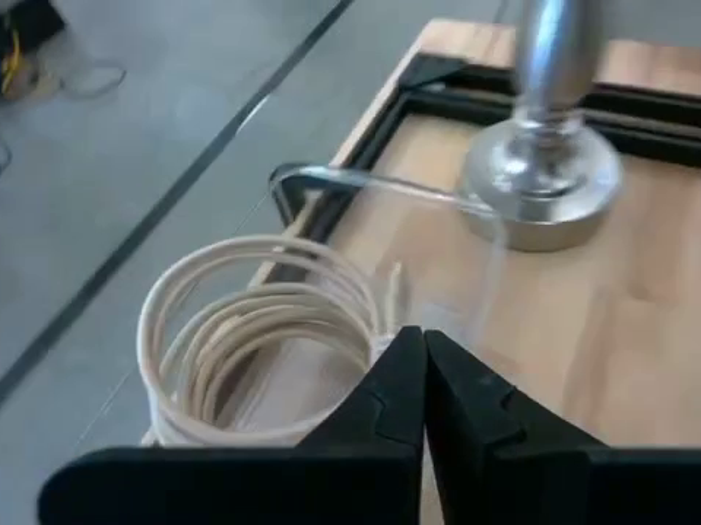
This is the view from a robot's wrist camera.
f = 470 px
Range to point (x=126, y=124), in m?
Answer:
2.17 m
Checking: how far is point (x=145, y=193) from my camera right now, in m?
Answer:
1.88 m
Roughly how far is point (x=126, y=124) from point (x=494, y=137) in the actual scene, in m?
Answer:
2.16 m
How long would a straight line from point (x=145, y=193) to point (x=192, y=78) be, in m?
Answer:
0.76 m
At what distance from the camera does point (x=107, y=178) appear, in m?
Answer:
1.97 m
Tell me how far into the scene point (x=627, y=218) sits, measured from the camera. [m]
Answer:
0.37 m
